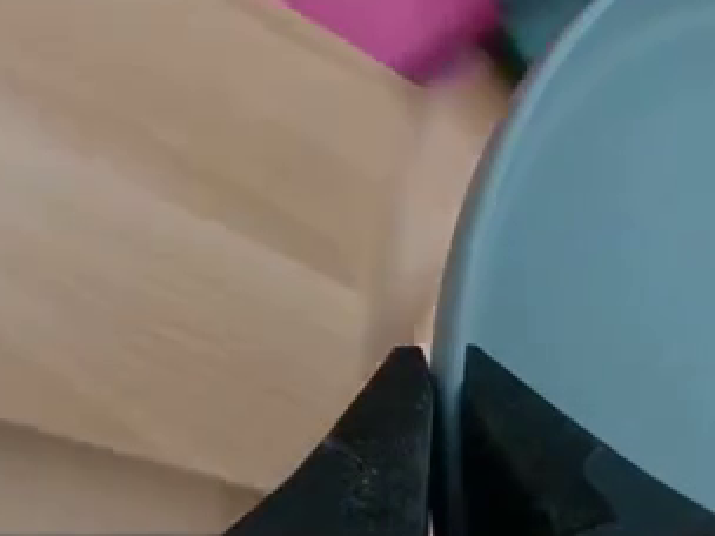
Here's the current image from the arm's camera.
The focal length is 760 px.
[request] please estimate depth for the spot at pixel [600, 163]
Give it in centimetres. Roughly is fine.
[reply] Around 12 centimetres.
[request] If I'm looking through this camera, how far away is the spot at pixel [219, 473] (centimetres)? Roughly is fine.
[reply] I'd estimate 26 centimetres.
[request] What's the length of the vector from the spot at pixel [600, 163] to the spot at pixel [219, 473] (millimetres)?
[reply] It's about 185 millimetres.
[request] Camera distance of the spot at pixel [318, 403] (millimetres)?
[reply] 290 millimetres or so.
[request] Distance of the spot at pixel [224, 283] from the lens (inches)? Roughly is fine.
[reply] About 11 inches.
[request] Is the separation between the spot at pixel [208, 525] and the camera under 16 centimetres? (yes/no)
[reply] no
